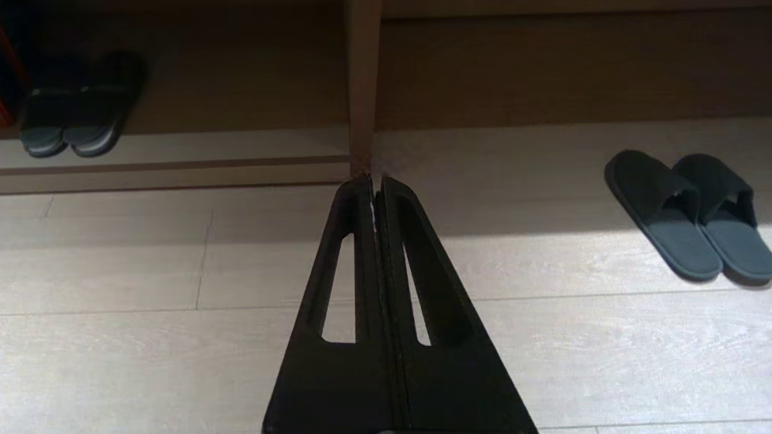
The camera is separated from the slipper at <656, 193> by 88 cm.
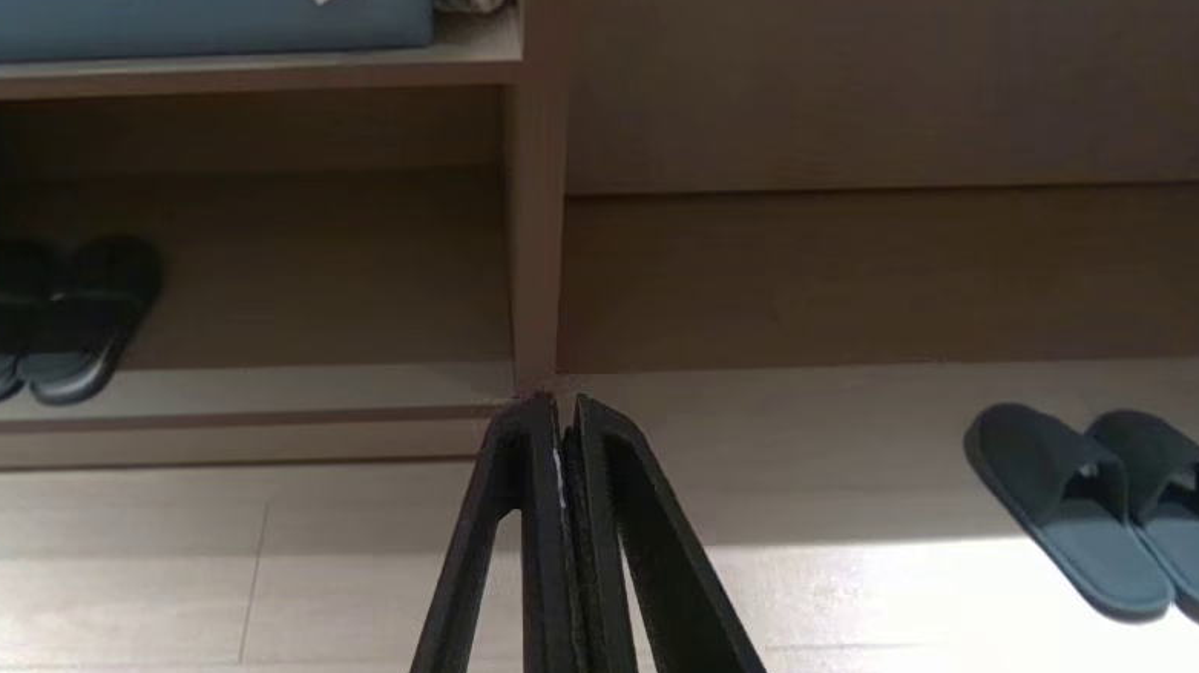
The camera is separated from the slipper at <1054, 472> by 98 cm.
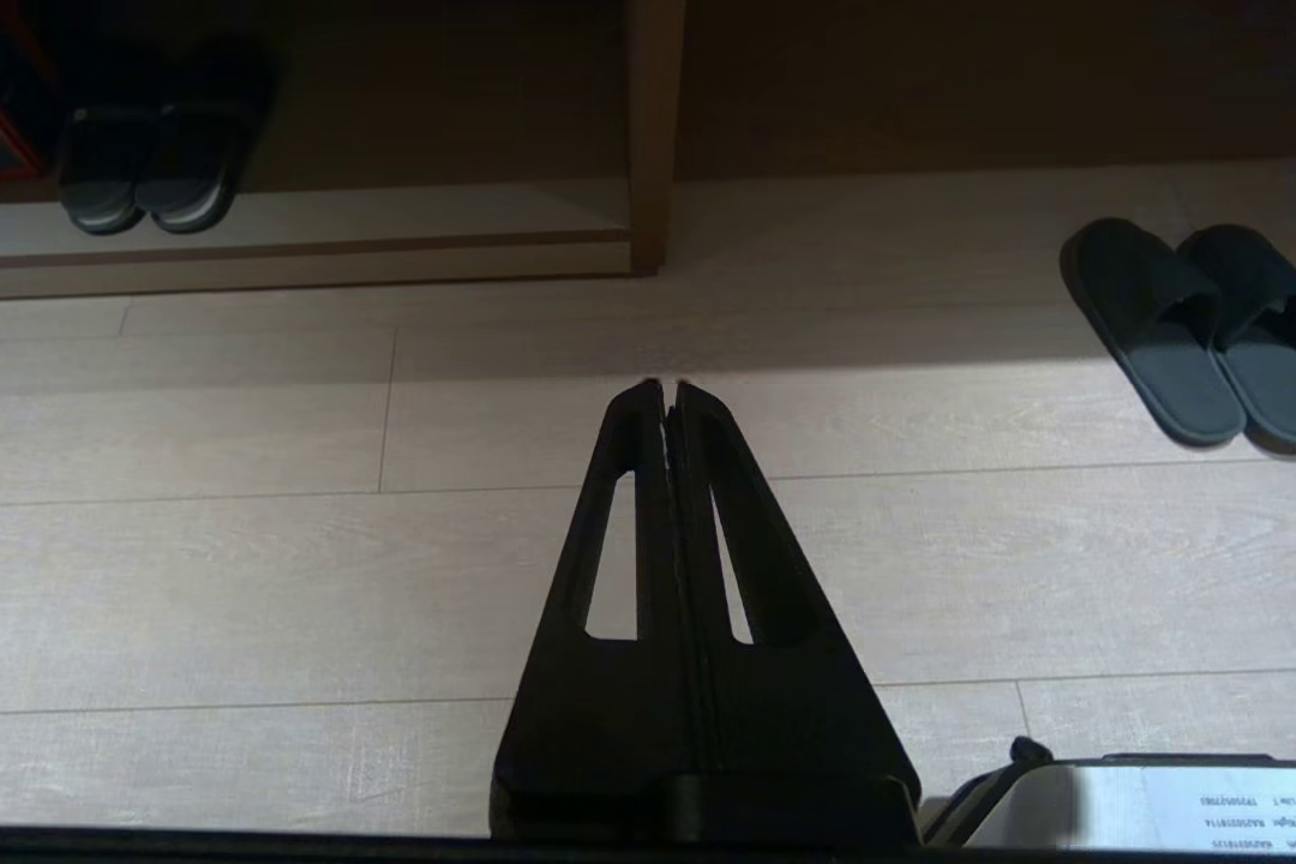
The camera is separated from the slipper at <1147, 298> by 79 cm.
